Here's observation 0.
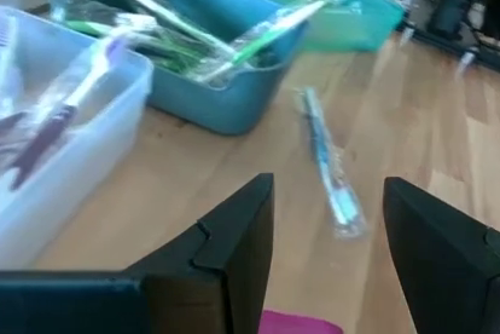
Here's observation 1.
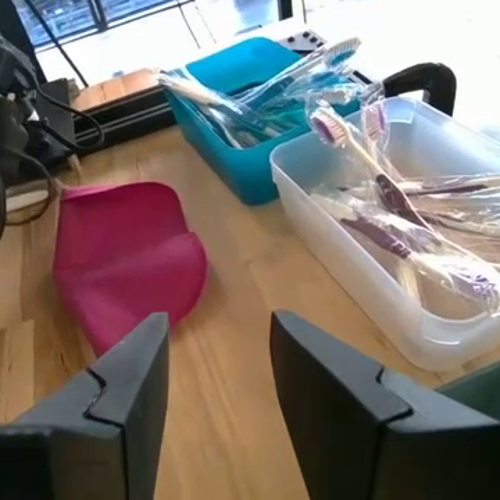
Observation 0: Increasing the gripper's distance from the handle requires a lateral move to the right.
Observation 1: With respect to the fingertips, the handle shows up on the right side of the frame.
